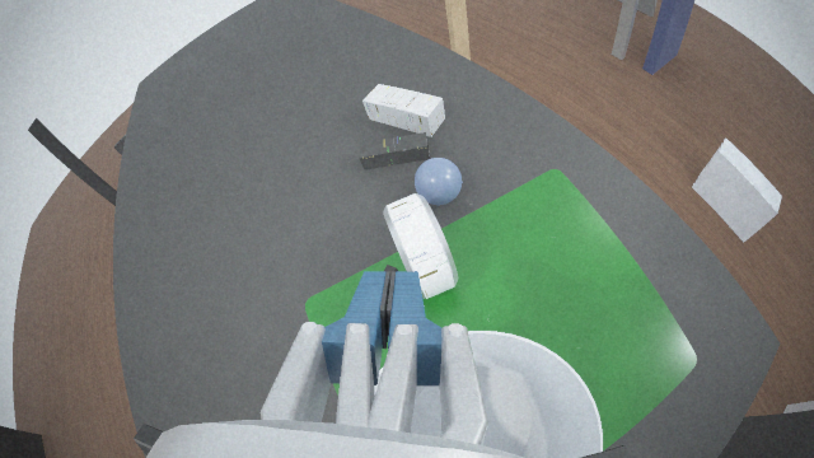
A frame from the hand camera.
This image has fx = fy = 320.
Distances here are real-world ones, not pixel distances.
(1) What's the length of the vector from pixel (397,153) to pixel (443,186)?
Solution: about 0.085 m
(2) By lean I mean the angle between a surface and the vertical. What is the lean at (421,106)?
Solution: about 90 degrees
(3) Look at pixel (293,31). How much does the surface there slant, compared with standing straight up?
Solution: about 90 degrees
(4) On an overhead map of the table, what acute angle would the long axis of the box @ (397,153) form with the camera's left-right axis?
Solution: about 3 degrees
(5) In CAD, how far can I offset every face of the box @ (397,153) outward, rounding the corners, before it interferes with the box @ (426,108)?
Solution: about 0.013 m
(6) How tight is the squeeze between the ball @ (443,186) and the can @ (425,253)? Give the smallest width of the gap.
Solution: about 0.018 m
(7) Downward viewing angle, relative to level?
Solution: about 60 degrees
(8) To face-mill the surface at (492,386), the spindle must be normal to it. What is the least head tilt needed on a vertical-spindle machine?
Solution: about 0 degrees
